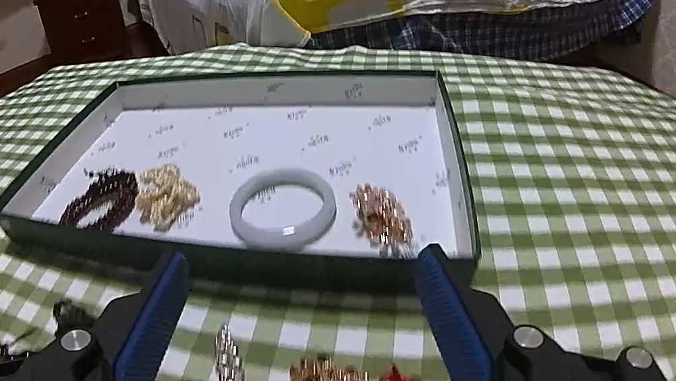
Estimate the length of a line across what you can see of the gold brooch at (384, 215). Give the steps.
Physical span: about 2.9 cm
Endpoints: (359, 223), (404, 209)
Apparent span = sqrt((404 - 359)^2 + (223 - 209)^2) = 47 px
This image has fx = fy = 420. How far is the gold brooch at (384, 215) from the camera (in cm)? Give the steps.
Depth = focal length * physical span / apparent span = 420 * 2.9 / 47 = 25.9 cm
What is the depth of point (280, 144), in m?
0.342
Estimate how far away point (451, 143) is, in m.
0.286
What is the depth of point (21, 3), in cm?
198.2
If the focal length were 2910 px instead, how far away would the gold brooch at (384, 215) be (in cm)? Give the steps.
Depth = focal length * physical span / apparent span = 2910 * 2.9 / 47 = 179.6 cm
